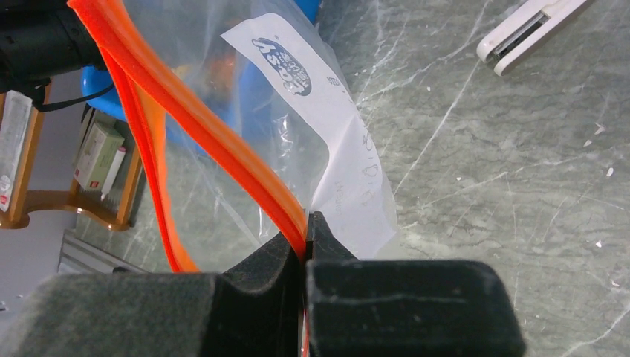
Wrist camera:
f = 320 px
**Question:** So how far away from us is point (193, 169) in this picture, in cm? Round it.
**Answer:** 53 cm from the camera.

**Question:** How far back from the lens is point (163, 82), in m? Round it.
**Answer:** Looks like 0.09 m.

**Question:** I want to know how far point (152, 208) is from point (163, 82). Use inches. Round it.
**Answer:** The distance is about 22 in.

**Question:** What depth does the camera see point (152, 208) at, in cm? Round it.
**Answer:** 57 cm or so.

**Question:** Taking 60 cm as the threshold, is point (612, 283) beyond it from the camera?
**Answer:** no

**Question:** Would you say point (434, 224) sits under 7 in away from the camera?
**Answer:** no

